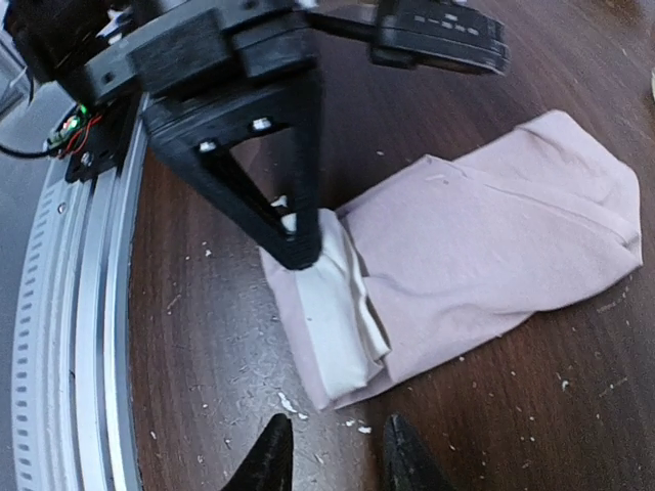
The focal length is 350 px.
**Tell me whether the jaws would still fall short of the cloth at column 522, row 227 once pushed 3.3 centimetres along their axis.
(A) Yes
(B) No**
A

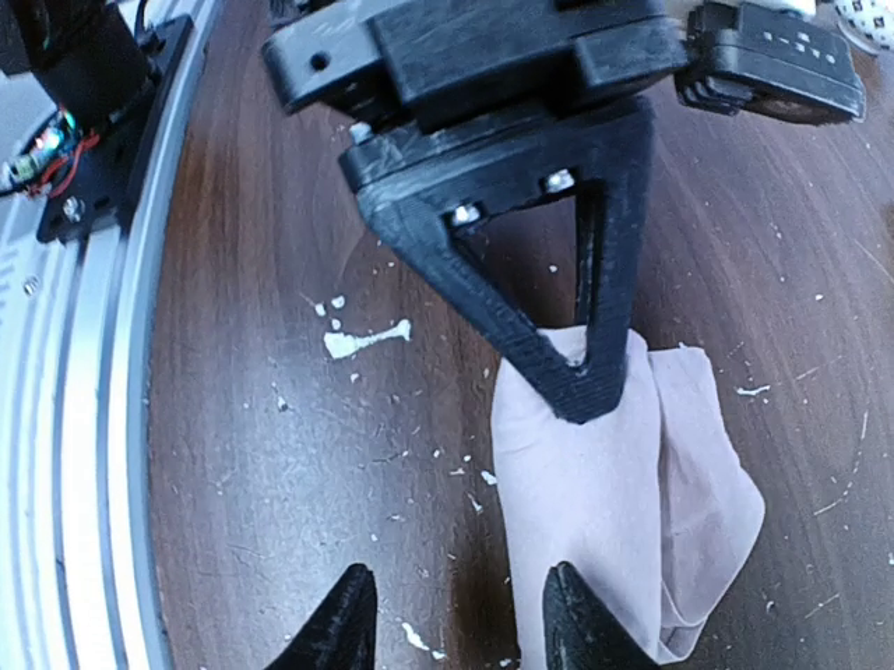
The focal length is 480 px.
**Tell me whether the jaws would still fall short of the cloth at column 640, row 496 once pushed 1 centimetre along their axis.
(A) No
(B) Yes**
B

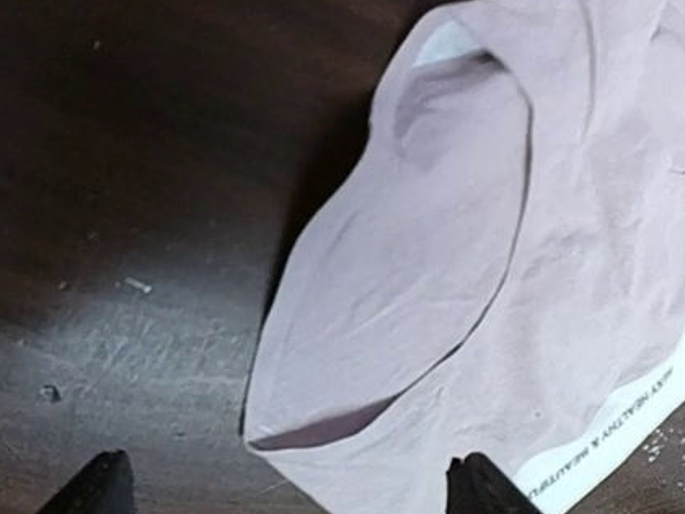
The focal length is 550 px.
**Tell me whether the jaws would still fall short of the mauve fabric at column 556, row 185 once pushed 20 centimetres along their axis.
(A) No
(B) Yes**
A

